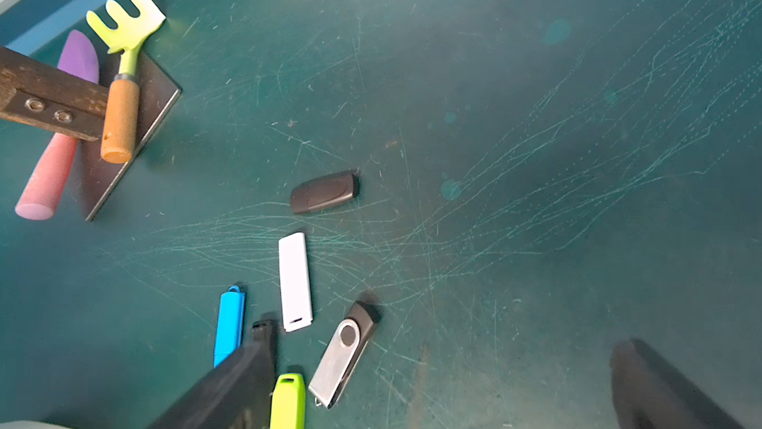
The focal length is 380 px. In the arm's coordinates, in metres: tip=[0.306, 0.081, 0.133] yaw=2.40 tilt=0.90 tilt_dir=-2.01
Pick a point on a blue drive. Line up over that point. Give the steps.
Blue drive: at (230, 319)
Spot straight below the gripper: (516, 348)
Offset right in the image ≈ -0.198 m
Offset up in the image ≈ 0.013 m
Image right, in the arm's axes = (cos(yaw), sin(yaw)) = (cos(2.40), sin(2.40)) = (-0.737, 0.675)
Image up, in the arm's axes = (-sin(yaw), cos(yaw)) = (-0.675, -0.737)
Move = offset right · image right + offset up · image up = -0.198 · (-0.737, 0.675) + 0.013 · (-0.675, -0.737) = (0.137, -0.143) m
Target = tip + move = (0.306, 0.081) + (0.137, -0.143) = (0.443, -0.062) m
Length of the move = √(0.137² + (-0.143)²) = 0.198 m
Already lined up (within 0.02 m)? 0.198 ≥ 0.02, so no
